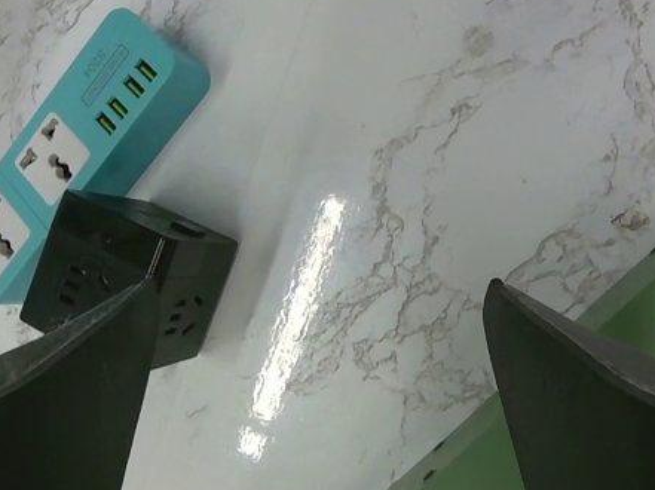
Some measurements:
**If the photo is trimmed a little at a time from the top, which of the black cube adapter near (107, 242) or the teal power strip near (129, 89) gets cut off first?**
The teal power strip.

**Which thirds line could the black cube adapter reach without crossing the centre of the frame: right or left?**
Left.

